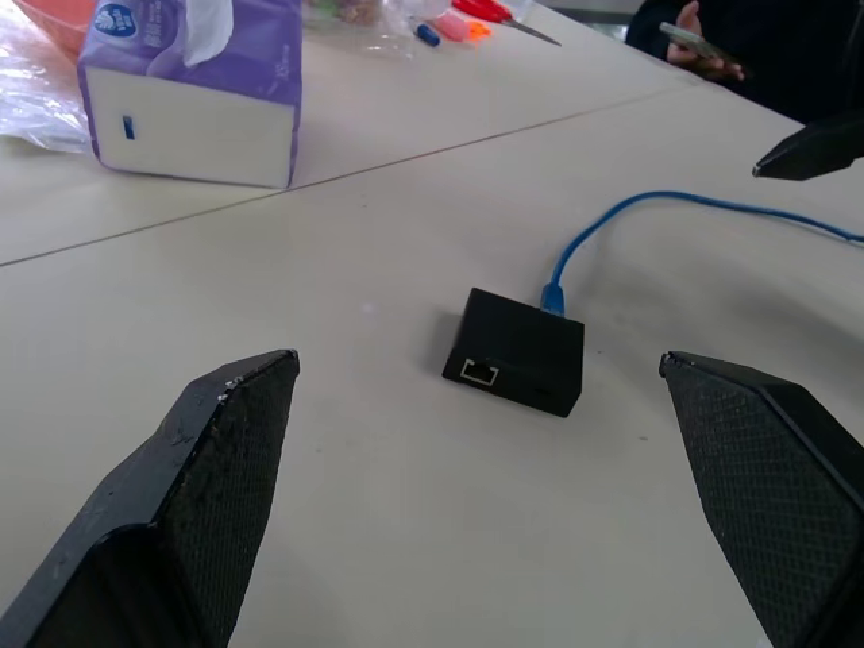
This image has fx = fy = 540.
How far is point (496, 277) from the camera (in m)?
0.28
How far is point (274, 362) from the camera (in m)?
0.09
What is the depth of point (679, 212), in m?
0.38
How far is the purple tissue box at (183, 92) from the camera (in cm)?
22.9
